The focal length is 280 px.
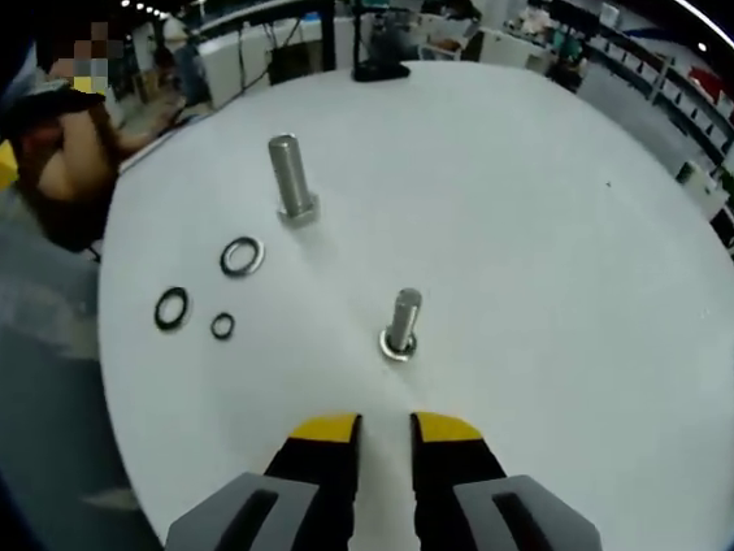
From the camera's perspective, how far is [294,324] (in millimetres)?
158

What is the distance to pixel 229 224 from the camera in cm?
20.6

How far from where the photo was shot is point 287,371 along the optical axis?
0.468 ft

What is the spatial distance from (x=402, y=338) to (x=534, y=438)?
0.101m

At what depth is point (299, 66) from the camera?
1.630 m

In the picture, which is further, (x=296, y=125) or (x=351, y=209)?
(x=296, y=125)

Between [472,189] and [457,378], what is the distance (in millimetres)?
166

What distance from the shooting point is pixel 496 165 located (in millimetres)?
251

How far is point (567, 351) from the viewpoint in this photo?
14.4 centimetres

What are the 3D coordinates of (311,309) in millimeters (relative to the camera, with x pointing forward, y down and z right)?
(163, 20, -34)

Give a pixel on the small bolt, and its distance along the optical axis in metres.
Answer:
(402, 324), 0.114 metres

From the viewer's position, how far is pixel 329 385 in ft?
0.455

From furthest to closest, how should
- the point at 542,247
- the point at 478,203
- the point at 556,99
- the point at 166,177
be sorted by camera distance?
the point at 556,99 → the point at 166,177 → the point at 478,203 → the point at 542,247

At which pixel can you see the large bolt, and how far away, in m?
[290,176], 0.168 m

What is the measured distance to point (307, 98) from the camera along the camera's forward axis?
0.348 metres

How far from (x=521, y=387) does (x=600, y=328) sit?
0.306 feet

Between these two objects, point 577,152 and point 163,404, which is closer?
point 163,404

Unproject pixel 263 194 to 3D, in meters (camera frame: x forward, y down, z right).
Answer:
(0.224, -0.072, -0.091)

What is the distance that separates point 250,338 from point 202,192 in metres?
0.173
